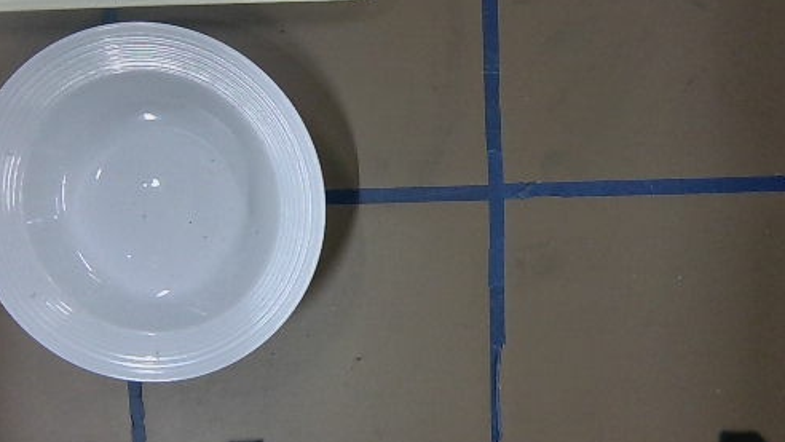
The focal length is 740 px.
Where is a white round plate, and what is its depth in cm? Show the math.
Pixel: (147, 201)
Endpoints: (16, 73), (274, 331)
Apparent size = sqrt((274 - 16)^2 + (331 - 73)^2) = 365 px
Actual size: about 22.1 cm
Distance from the camera = focal length * actual size / apparent size = 740 * 22.1 / 365 = 44.8 cm
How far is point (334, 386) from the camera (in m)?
0.495
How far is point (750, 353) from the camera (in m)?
0.486
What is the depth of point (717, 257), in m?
0.479
